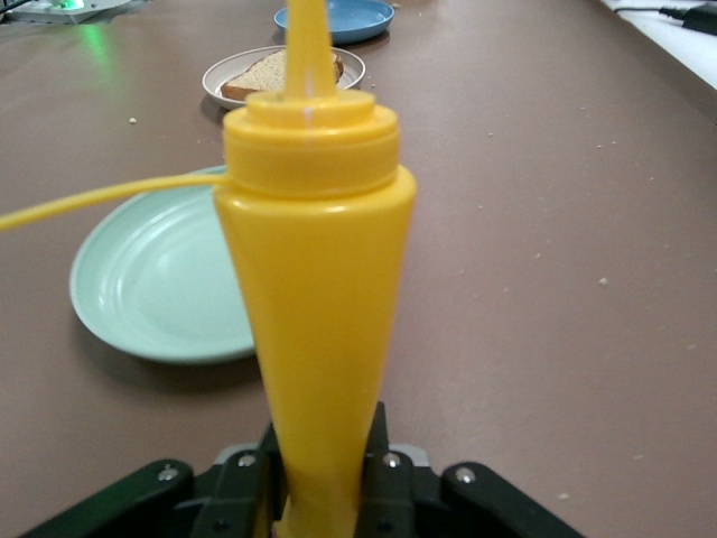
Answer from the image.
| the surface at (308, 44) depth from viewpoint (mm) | 82 |
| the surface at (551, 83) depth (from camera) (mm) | 552 |
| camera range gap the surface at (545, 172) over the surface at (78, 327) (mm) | 121 |
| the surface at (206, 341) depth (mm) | 260 |
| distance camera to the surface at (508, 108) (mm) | 502 |
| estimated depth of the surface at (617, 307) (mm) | 284 |
